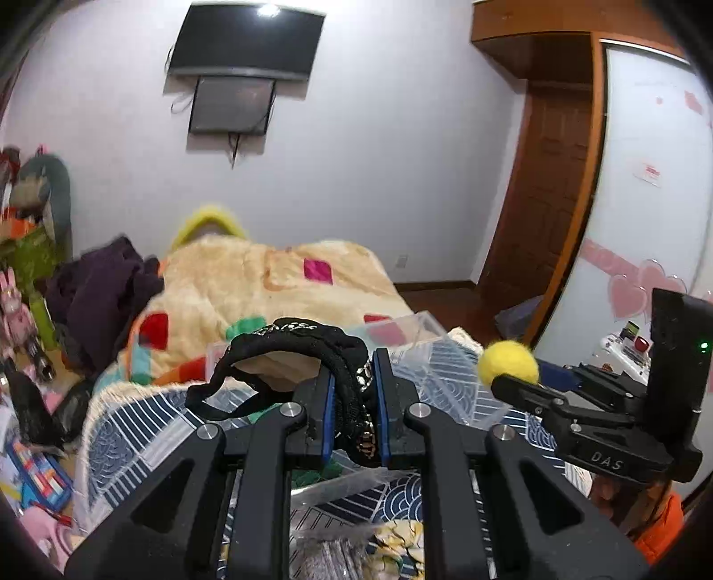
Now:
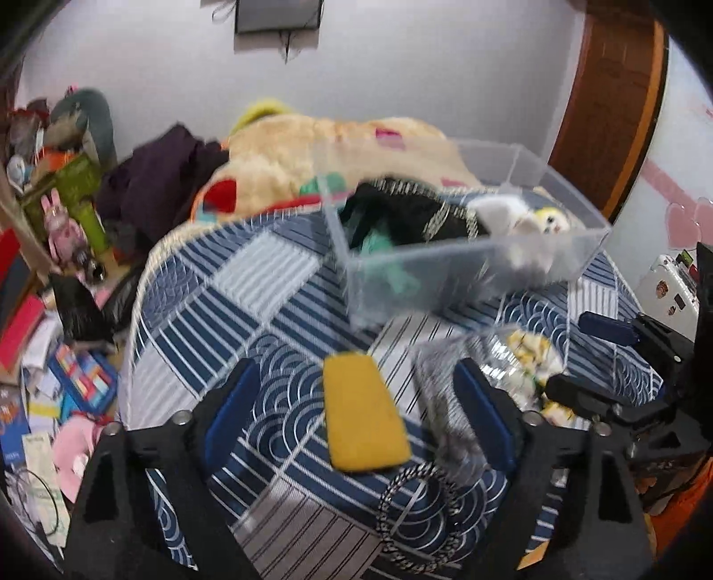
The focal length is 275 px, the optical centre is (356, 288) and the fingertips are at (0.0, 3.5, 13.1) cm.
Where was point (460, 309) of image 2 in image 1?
[342, 502]
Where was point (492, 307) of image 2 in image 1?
[374, 495]
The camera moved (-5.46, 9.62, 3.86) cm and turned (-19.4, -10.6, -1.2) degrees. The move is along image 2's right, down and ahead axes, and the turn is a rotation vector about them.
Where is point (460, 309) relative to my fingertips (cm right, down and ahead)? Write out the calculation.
Match in image 1: (342, 502)
Lens distortion: too large to triangulate
Depth: about 19.6 cm
Right of the camera: about 7.8 cm
Down from the camera: about 1.6 cm
Offset = (right, down, depth) - fingertips = (7.8, 1.6, 19.6) - (0.0, 3.5, 13.1) = (7.8, -1.9, 6.5) cm
Between the fingers? no
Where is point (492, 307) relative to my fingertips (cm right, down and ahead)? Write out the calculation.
Match in image 1: (374, 495)
Lens distortion: too large to triangulate
Depth: about 19.7 cm
Right of the camera: about 10.7 cm
Down from the camera: about 1.5 cm
Offset = (right, down, depth) - fingertips = (10.7, 1.5, 19.7) - (0.0, 3.5, 13.1) = (10.7, -2.0, 6.6) cm
Between the fingers? no
